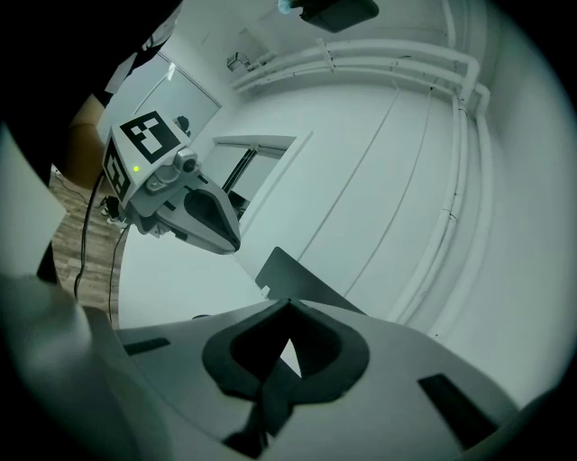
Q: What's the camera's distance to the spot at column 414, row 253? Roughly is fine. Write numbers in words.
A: five hundred one millimetres
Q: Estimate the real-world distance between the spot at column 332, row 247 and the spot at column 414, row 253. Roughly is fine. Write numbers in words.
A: four hundred eight millimetres
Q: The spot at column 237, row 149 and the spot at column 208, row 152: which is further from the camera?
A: the spot at column 208, row 152
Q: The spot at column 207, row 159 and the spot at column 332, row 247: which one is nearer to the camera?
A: the spot at column 332, row 247
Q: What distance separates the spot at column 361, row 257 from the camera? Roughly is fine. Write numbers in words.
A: six hundred sixteen millimetres
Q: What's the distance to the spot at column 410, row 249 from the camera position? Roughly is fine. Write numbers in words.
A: five hundred fourteen millimetres
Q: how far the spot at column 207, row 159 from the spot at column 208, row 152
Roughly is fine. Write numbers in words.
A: one hundred sixty millimetres
